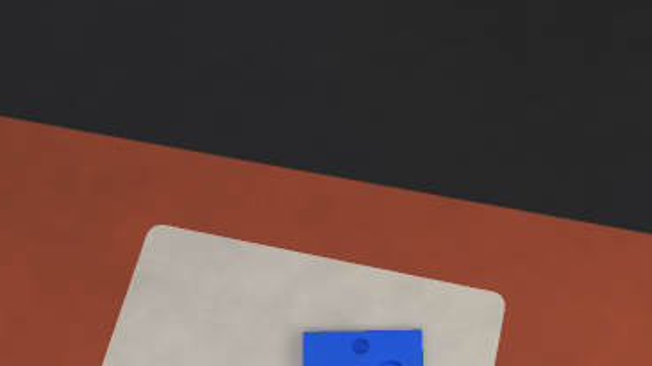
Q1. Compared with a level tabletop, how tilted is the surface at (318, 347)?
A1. 0 degrees

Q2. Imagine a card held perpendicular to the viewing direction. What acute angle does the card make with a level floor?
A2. 31 degrees

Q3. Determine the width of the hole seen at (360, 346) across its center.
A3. 1.6 cm

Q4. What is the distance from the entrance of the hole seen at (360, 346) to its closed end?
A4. 0.8 cm

